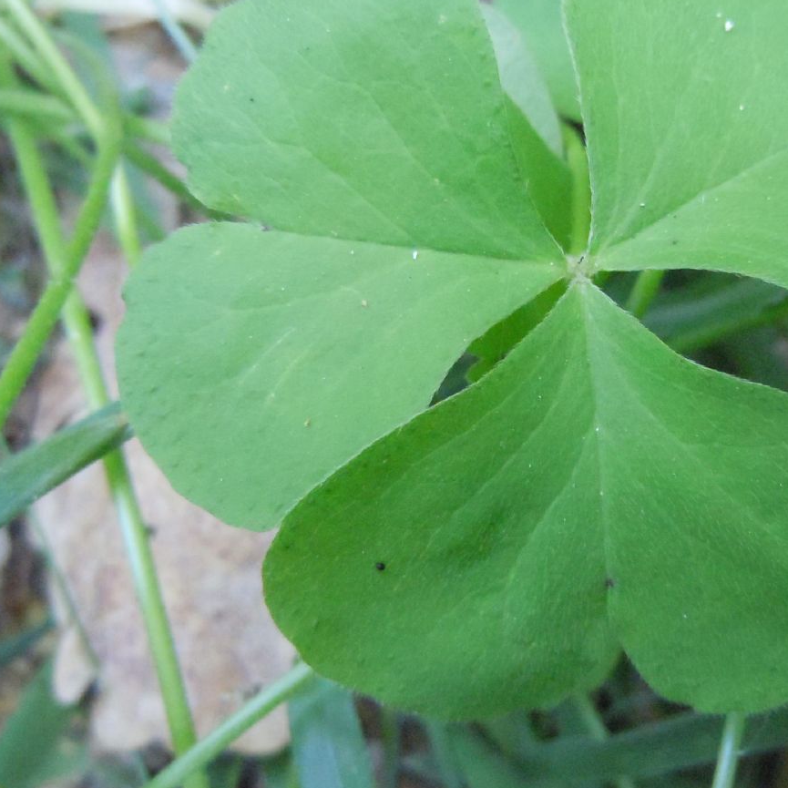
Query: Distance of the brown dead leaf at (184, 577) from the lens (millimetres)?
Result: Approximately 75 mm.
